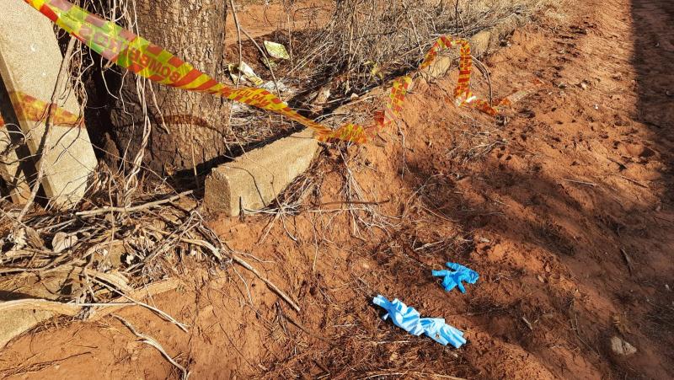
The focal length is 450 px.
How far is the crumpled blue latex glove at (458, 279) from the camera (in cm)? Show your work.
Opposite edges: (432, 275), (479, 275)
True span ≈ 32.2 cm
Span in pixels = 479 − 432 = 47 px
Depth = focal length × true span ÷ span in pixels = 450 × 32.2 ÷ 47 = 308.3 cm
